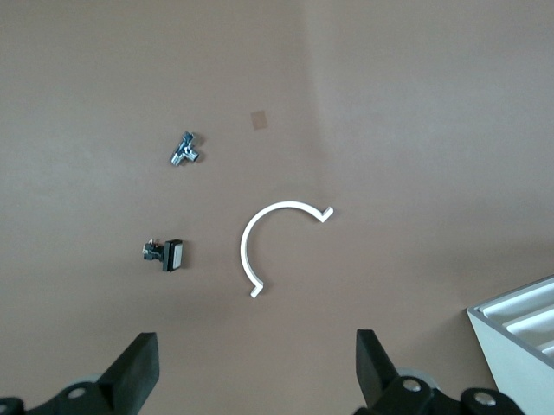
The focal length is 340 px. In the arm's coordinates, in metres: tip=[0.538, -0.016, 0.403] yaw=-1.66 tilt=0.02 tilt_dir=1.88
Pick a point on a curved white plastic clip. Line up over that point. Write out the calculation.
Curved white plastic clip: at (322, 216)
Where the gripper would land: (279, 224)
Gap right in the picture ≈ 0.072 m
Gap up in the picture ≈ 0.014 m
Picture right, in the arm's axes = (cos(yaw), sin(yaw)) = (cos(-1.66), sin(-1.66)) = (-0.089, -0.996)
Picture up, in the arm's axes = (-sin(yaw), cos(yaw)) = (0.996, -0.089)
Move = gap right * picture right + gap up * picture up = 0.072 * (-0.089, -0.996) + 0.014 * (0.996, -0.089) = (0.008, -0.073) m
Target = tip + move = (0.538, -0.016) + (0.008, -0.073) = (0.546, -0.089) m
Length of the move = sqrt(0.008^2 + (-0.073)^2) = 0.073 m
Lined up before moving (within 0.02 m)? 0.073 >= 0.02, so no
